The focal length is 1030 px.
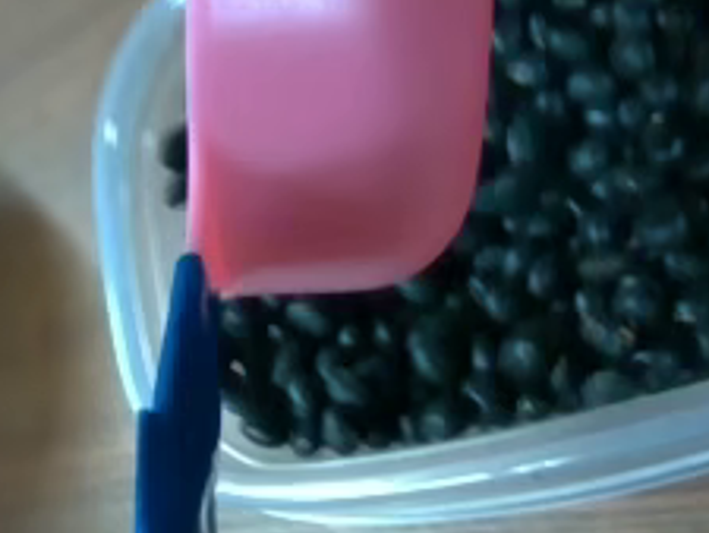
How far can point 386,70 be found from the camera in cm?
12.4

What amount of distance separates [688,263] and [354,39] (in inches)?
3.70

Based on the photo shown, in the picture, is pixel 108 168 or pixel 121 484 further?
pixel 121 484

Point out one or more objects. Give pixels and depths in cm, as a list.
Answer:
- pink scoop (335,42): 12.3 cm

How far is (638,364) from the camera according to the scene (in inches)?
7.54

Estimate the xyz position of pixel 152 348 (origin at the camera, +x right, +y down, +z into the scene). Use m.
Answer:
(-0.044, 0.018, 0.217)

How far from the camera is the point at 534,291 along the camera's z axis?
0.202m

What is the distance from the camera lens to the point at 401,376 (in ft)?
0.679

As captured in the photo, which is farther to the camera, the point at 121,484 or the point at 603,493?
the point at 121,484

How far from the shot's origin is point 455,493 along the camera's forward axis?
17.7 centimetres

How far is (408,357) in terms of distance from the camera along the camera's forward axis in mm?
208

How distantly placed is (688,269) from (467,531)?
0.300 ft

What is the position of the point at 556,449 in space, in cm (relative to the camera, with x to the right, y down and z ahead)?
(3.2, 3.0, 16.9)

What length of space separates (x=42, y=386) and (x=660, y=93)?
9.06 inches

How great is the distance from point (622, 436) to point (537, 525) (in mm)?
86

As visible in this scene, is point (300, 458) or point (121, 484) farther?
point (121, 484)

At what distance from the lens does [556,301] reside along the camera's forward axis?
20.1cm

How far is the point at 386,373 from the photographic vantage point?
207 mm
